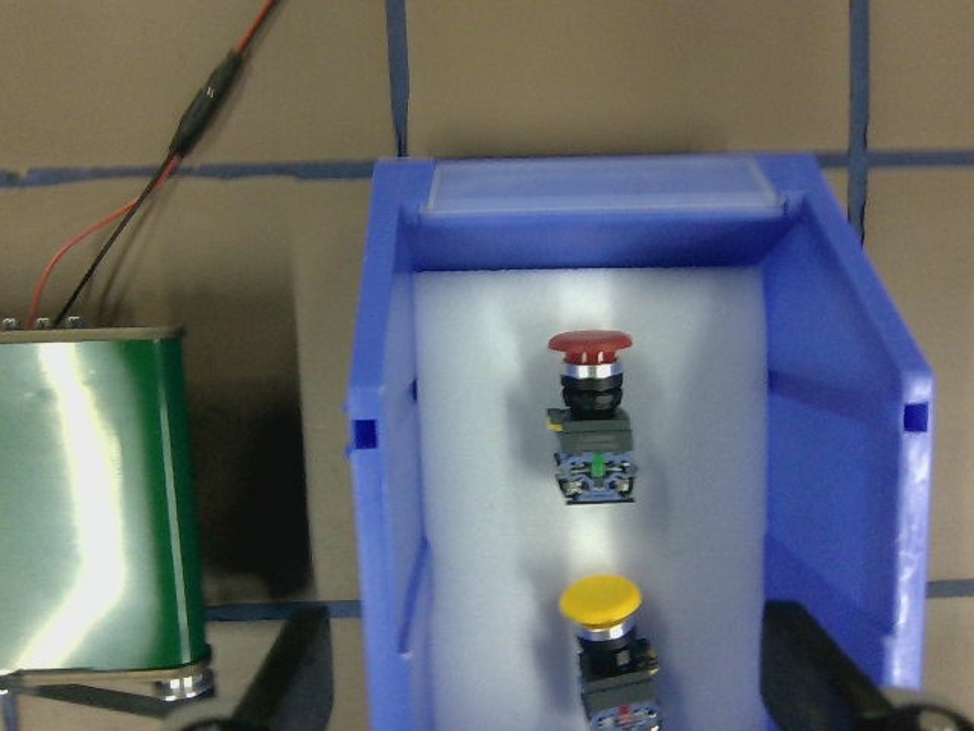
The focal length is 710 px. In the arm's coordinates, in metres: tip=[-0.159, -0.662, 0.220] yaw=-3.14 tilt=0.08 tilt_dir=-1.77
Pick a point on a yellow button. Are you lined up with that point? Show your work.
Yellow button: pixel (597, 602)
Where the gripper would land: (509, 469)
Error right in the picture: about 0.040 m
Error up in the picture: about -0.061 m
Picture right, in the arm's axes = (cos(yaw), sin(yaw)) = (cos(-3.14), sin(-3.14)) = (-1.000, -0.002)
Picture up, in the arm's axes = (-sin(yaw), cos(yaw)) = (0.002, -1.000)
Move = error right * picture right + error up * picture up = 0.040 * (-1.000, -0.002) + (-0.061) * (0.002, -1.000) = (-0.040, 0.061) m
New position = tip + move = (-0.159, -0.662) + (-0.040, 0.061) = (-0.199, -0.601) m
Distance to move = sqrt((-0.040)^2 + 0.061^2) = 0.073 m
Lined up (within 0.02 m)? 0.073 >= 0.02, so no
